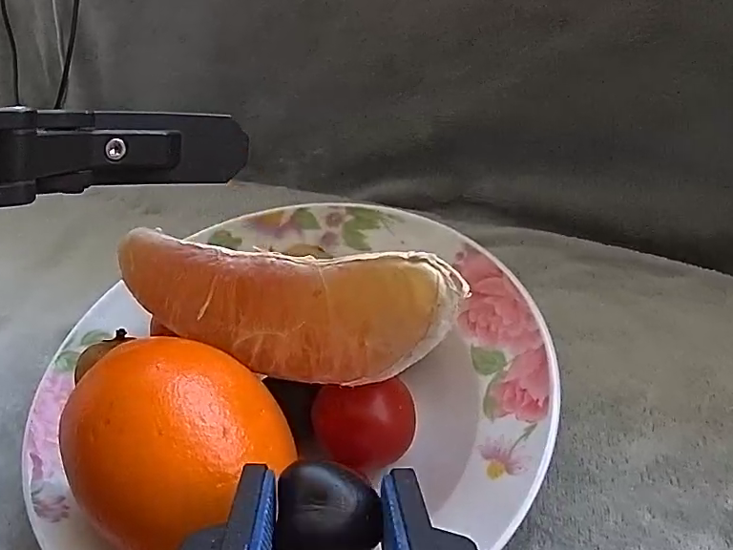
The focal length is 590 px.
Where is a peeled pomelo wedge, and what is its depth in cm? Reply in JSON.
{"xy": [363, 316], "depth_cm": 15.1}
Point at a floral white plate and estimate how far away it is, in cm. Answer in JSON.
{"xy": [490, 390], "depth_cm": 17.8}
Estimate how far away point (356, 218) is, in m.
0.23
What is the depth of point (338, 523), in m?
0.11
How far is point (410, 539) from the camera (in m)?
0.09
